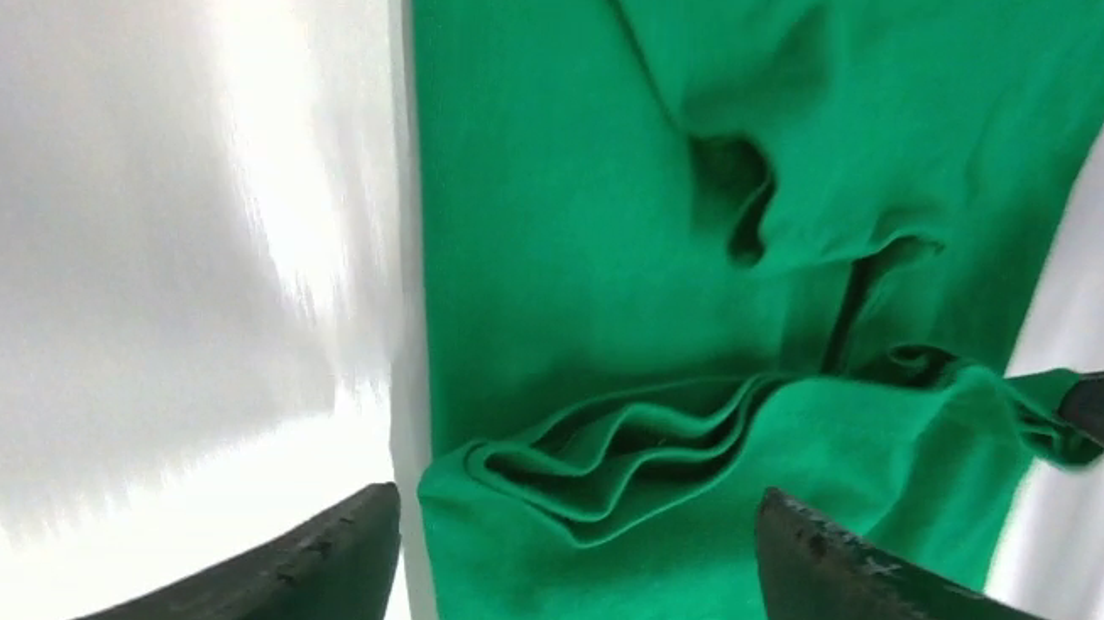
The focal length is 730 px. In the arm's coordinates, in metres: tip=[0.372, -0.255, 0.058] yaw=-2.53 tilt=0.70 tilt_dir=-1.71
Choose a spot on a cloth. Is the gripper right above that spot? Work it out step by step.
Cloth: at (572, 511)
Where the gripper would land: (505, 440)
Gap right in the image ≈ 0.013 m
Gap up in the image ≈ -0.019 m
Image right, in the arm's axes = (cos(yaw), sin(yaw)) = (cos(-2.53), sin(-2.53)) = (-0.819, -0.574)
Image up, in the arm's axes = (-sin(yaw), cos(yaw)) = (0.574, -0.819)
Move = gap right × image right + gap up × image up = 0.013 × (-0.819, -0.574) + (-0.019) × (0.574, -0.819) = (-0.022, 0.008) m
Goal = tip + move = (0.372, -0.255) + (-0.022, 0.008) = (0.350, -0.247) m
Length of the move = √((-0.022)² + 0.008²) = 0.023 m
Lined up (within 0.02 m)? 0.023 ≥ 0.02, so no
